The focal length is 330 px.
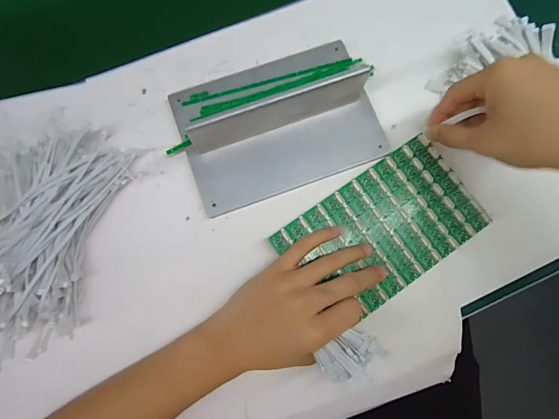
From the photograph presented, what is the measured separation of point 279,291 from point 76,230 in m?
0.202

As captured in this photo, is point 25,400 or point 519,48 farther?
point 519,48

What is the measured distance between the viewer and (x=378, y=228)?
320 millimetres

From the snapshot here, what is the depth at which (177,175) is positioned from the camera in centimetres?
33.6

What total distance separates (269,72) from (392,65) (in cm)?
14.4

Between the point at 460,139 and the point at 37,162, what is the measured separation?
0.394m

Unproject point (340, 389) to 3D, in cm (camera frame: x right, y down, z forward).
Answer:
(5.9, 17.3, 31.6)

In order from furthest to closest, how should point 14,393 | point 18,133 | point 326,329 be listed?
point 18,133
point 14,393
point 326,329

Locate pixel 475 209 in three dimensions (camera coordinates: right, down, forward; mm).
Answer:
(194, 0, 324)

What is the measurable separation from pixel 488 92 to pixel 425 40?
15.6 cm

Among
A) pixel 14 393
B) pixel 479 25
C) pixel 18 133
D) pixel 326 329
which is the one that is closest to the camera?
pixel 326 329

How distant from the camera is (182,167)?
13.25 inches

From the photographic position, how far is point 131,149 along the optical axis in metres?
0.336

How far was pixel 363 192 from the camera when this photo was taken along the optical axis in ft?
1.065

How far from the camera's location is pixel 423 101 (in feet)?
1.187

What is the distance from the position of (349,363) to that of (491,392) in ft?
3.543

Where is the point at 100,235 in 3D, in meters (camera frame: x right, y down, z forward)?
(-0.174, 0.025, 0.321)

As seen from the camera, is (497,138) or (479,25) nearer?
(497,138)

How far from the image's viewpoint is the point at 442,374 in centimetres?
34.3

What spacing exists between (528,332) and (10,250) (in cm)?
125.3

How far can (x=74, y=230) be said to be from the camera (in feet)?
1.010

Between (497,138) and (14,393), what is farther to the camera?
(14,393)

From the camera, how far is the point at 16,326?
0.289 metres
